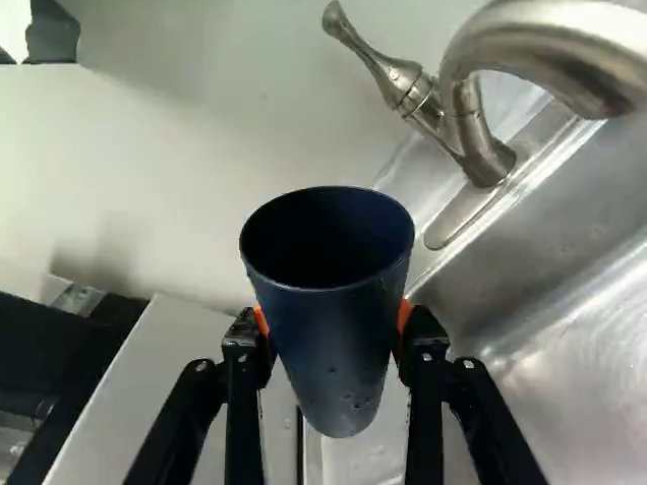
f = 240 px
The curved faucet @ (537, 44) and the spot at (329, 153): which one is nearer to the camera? curved faucet @ (537, 44)
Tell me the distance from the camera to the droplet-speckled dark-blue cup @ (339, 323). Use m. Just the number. 0.08
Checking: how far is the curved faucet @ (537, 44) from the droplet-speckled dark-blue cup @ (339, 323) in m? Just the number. 0.14
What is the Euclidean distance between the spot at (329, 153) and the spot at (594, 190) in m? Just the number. 0.34
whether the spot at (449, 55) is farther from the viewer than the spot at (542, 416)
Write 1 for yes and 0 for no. 0
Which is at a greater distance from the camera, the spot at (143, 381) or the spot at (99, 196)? spot at (99, 196)
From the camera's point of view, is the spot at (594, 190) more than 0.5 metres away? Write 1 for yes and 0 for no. 0
